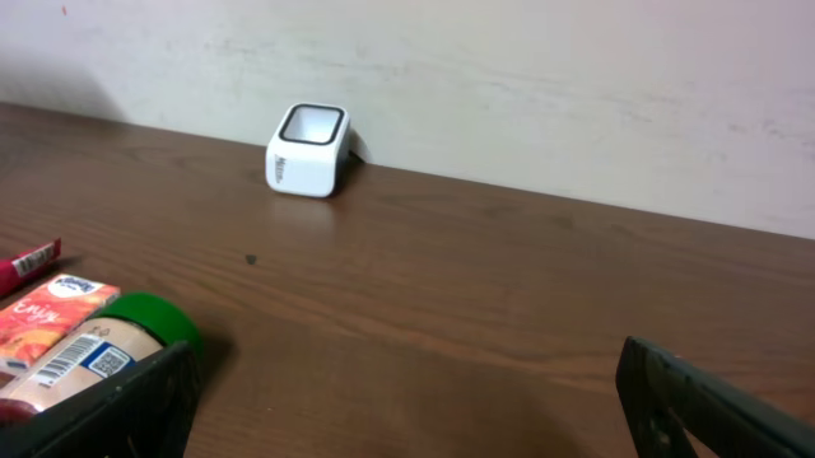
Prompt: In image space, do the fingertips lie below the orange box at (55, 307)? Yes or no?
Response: Yes.

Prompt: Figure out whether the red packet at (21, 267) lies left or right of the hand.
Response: Should be left.

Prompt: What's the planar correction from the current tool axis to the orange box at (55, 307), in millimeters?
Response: The in-plane displacement from the gripper axis to the orange box at (55, 307) amounts to 245 millimeters to the left and 99 millimeters down.

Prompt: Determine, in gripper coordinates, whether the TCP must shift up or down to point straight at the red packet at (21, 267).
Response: In the gripper's own frame, the vertical direction toward the red packet at (21, 267) is down.

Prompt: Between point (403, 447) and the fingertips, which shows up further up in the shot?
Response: The fingertips are further up in the shot.

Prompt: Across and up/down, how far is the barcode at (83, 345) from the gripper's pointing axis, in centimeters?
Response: The alignment correction needed for the barcode at (83, 345) in the gripper's own frame is 16.8 centimeters to the left and 7.4 centimeters down.

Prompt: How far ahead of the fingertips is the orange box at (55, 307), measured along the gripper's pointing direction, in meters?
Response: The orange box at (55, 307): 0.164 meters.

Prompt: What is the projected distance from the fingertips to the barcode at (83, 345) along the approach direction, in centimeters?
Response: About 9.6 centimeters, forward only.

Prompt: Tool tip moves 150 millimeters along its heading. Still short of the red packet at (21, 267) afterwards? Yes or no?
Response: Yes.

